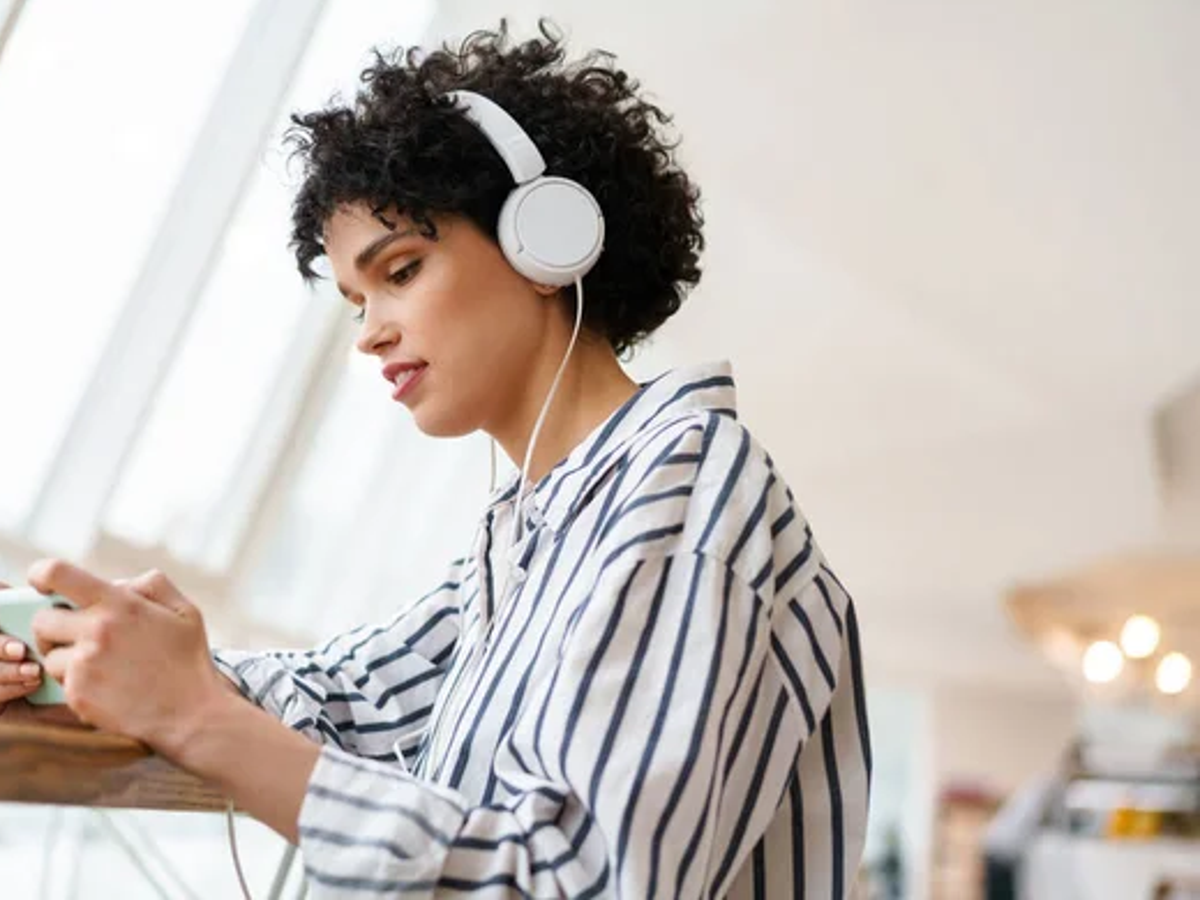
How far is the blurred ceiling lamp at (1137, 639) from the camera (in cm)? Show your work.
Endpoints: (1140, 614), (1140, 659)
True size ≈ 25.1 cm
Apparent size = 659 - 614 = 45 px
Focal length ≈ 1530 px
Distance from the camera = focal length · true size / apparent size = 1530 · 25.1 / 45 = 853.4 cm
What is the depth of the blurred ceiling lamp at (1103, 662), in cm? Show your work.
Endpoints: (1103, 640), (1103, 683)
True size ≈ 24.8 cm
Apparent size = 683 - 640 = 43 px
Distance from the camera = focal length · true size / apparent size = 1530 · 24.8 / 43 = 882.4 cm
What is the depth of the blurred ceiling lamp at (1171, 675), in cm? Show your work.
Endpoints: (1173, 652), (1173, 694)
True size ≈ 22.7 cm
Apparent size = 694 - 652 = 42 px
Distance from the camera = focal length · true size / apparent size = 1530 · 22.7 / 42 = 826.9 cm
